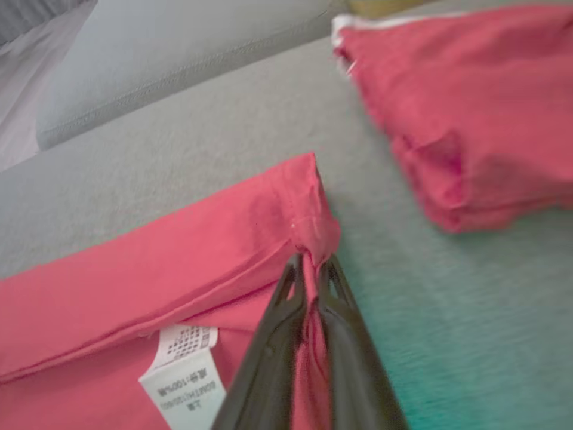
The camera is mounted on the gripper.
1. What's the as-the-crow-flies distance from the point at x=521, y=124 to the point at x=180, y=166? (in millimetres) No need to be exact. Just the number.
202
2. Can you tell how much farther the camera is from the point at x=180, y=166 than from the point at x=86, y=396? (in millimetres) No need to be exact. Just the number.
83
3. How far off is the point at x=209, y=304 from whoever took this picture? (in millimetres) No need to be exact. Just the number.
132
